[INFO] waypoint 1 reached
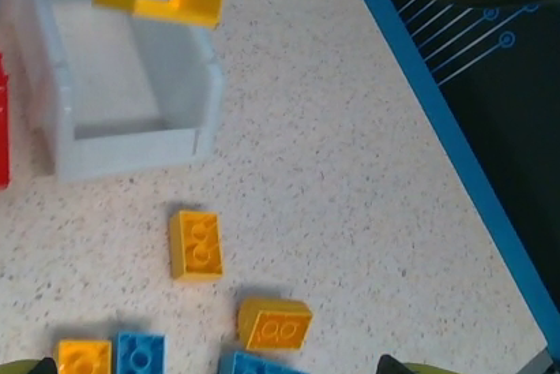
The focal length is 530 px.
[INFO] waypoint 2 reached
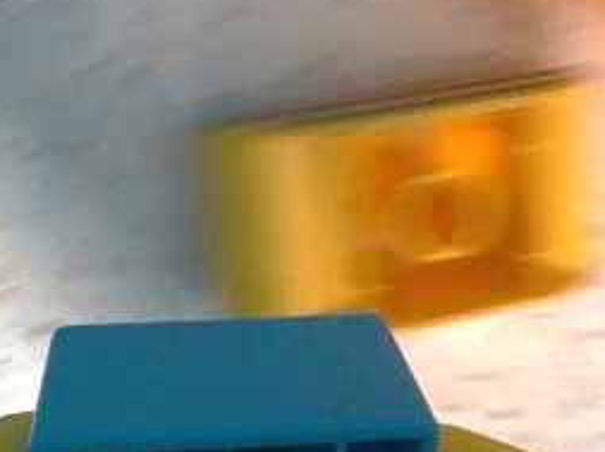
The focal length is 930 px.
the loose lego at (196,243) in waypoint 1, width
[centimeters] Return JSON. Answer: {"result_cm": 3.8}
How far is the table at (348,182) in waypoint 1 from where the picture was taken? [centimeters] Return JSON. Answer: {"result_cm": 51.3}
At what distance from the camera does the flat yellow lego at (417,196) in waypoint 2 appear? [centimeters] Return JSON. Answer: {"result_cm": 13.1}
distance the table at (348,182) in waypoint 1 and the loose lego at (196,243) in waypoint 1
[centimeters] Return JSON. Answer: {"result_cm": 19.8}
